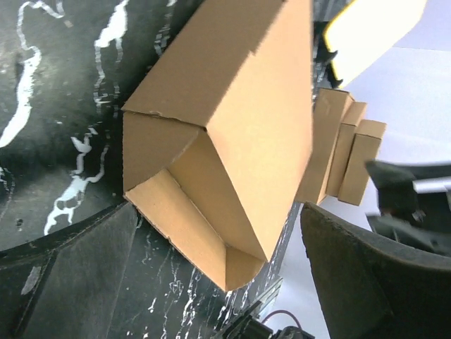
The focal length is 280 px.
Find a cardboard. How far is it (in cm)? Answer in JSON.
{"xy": [370, 131], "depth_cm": 58.8}
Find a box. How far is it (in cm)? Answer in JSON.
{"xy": [354, 116], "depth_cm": 60.3}
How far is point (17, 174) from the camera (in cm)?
13.4
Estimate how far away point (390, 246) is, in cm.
8.5
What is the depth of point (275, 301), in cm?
86.8
